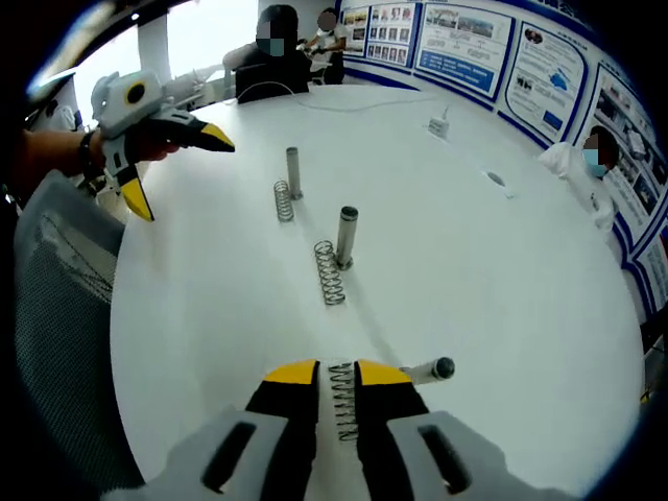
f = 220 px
[request] What distance is point (409, 146) from the camera at?
[reply] approximately 33.2 cm
[request] From where this photo was taken, how far away is point (380, 293)?
[reply] approximately 16.9 cm
[request] How far off is point (210, 338) from whoever took this picture?
[reply] approximately 13.6 cm
